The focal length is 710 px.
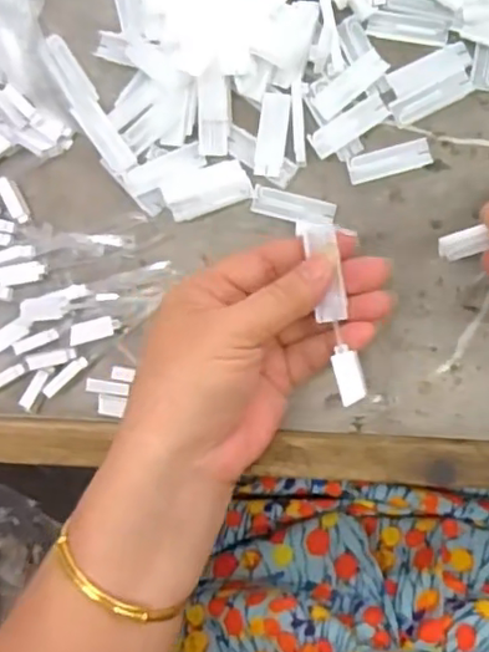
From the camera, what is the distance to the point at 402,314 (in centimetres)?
34.8

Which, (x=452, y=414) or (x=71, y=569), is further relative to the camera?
(x=452, y=414)

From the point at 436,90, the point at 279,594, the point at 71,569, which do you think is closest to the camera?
the point at 71,569

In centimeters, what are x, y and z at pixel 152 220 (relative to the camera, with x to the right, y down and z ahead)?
(-4.7, -5.5, 37.1)

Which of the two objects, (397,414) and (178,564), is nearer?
(178,564)

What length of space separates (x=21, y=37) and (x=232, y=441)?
0.233m

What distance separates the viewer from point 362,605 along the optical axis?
1.209ft

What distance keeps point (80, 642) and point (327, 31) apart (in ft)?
0.942

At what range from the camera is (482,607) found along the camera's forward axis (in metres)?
0.353

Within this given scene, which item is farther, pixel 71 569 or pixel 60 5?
pixel 60 5

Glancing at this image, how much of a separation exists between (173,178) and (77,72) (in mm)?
82

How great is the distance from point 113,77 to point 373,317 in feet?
0.642

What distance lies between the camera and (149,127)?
368 mm

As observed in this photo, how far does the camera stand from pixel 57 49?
1.239 feet

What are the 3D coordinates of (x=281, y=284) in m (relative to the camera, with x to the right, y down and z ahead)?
(0.016, -0.018, 0.296)

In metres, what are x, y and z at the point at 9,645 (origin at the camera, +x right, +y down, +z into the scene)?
(-0.089, 0.120, 0.295)

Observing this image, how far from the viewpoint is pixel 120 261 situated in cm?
37.7

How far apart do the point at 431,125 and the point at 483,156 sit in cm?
3.1

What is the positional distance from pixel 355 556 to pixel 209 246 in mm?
180

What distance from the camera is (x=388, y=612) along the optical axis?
35.4cm

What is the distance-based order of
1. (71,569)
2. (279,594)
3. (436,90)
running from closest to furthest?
(71,569)
(436,90)
(279,594)

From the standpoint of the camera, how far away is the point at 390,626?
34.7cm

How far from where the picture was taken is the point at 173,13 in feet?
1.132
